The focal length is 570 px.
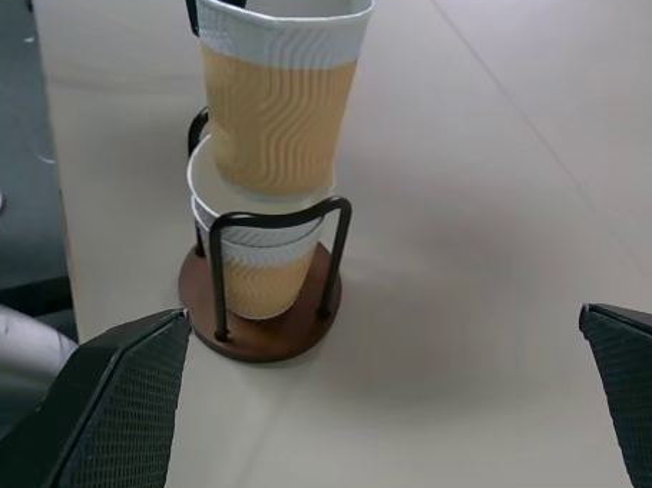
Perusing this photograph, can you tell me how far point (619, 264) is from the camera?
17.50 inches

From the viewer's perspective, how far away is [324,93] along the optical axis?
227 millimetres

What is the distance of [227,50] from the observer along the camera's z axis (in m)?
0.21

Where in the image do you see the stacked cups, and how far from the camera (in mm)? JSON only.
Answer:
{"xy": [252, 248], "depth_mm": 281}

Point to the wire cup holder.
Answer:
(261,318)

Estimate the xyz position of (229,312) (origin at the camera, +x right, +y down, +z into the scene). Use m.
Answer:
(-0.061, 0.044, 0.358)

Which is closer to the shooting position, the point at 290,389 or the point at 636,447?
the point at 636,447

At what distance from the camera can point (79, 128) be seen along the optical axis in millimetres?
446

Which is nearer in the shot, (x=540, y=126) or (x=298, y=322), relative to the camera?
(x=298, y=322)

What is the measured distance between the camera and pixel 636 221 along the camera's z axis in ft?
1.56

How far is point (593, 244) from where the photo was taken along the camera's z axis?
45.3cm

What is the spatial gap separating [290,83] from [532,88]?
16.41 inches

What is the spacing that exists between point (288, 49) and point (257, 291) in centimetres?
15.4

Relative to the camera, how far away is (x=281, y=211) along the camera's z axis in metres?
0.27

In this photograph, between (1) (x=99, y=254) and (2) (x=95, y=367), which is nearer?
(2) (x=95, y=367)

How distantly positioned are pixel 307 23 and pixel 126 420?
162mm

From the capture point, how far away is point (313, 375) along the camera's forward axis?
0.35 m

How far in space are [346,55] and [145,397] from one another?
0.17 m

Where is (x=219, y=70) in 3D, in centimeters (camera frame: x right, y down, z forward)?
(-4.2, -6.8, 22.3)
